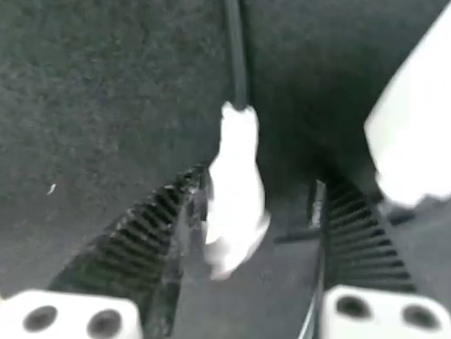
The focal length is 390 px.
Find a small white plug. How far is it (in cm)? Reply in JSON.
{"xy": [234, 184], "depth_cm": 12.1}
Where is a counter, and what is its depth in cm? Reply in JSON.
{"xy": [72, 53], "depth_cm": 9.6}
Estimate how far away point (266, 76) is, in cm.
10.0
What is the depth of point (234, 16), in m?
0.090
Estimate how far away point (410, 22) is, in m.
0.090
